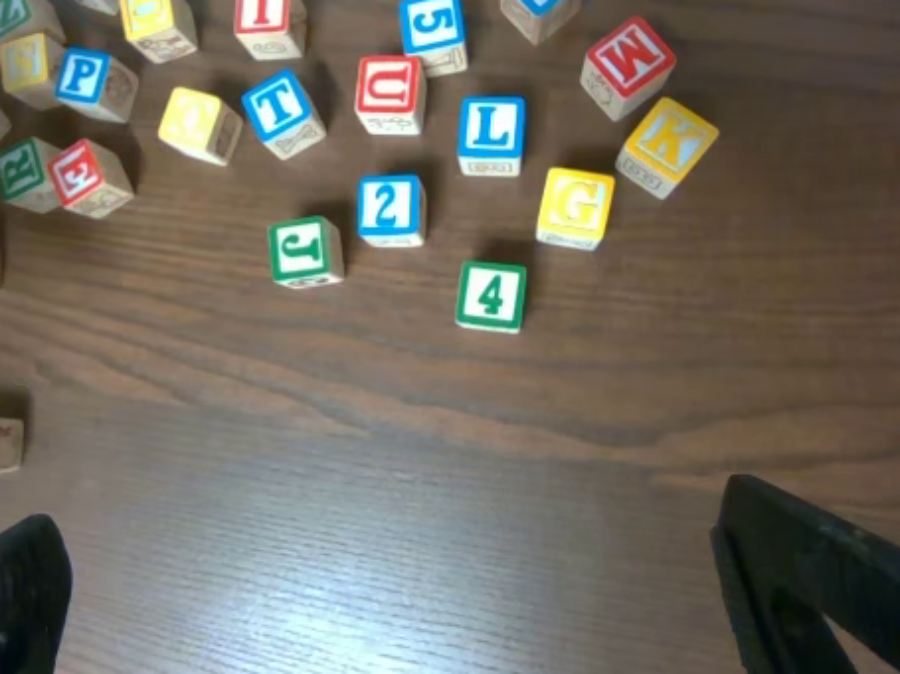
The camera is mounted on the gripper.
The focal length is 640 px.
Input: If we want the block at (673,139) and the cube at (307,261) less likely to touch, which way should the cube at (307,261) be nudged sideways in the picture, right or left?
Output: left
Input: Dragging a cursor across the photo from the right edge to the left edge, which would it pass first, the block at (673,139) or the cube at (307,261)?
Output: the block
